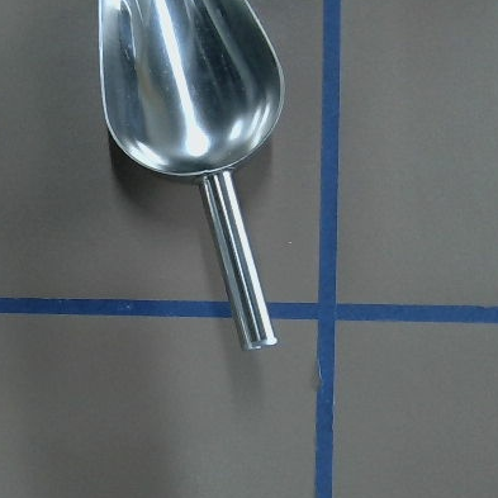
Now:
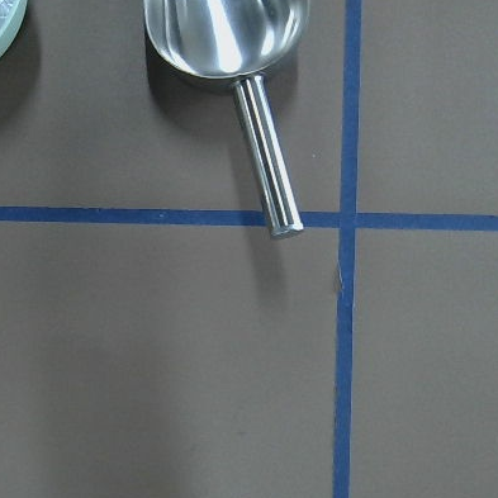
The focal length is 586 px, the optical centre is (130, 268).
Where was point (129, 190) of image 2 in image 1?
[94, 279]
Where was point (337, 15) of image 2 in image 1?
[314, 89]
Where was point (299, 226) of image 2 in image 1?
[272, 338]
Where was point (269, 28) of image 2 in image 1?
[238, 111]
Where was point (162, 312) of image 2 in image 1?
[131, 410]
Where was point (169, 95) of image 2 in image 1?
[134, 176]
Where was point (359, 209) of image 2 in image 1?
[339, 300]
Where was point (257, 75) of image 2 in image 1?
[226, 171]
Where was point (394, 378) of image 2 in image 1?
[377, 479]
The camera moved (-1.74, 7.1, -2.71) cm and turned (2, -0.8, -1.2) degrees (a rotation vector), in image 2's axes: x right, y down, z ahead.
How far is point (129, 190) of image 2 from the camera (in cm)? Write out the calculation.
Match in image 1: (94, 279)
Lens distortion: small
Without the rotation = (94, 279) rotated by (-2, 0.8, 1.2) degrees = (102, 299)
Disparity in y = 299 - 190 = 109 px
Pixels from centre = 299 - 268 = 31 px
Depth = (focal length * move down - pixels from centre * move ahead) / disparity = (586 * 7.1 - 31 * (-2.71)) / 109 = (4160.6 - (-84.01)) / 109 = 4244.61 / 109 = 38.9 cm
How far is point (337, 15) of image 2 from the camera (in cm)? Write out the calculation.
Match in image 1: (314, 89)
Lens distortion: small
Without the rotation = (314, 89) rotated by (-2, 0.8, 1.2) degrees = (325, 114)
Disparity in y = 114 - 15 = 99 px
Pixels from centre = 114 - 268 = -154 px
Depth = (focal length * move down - pixels from centre * move ahead) / disparity = (586 * 7.1 - (-154) * (-2.71)) / 99 = (4160.6 - 417.34) / 99 = 3743.26 / 99 = 37.8 cm
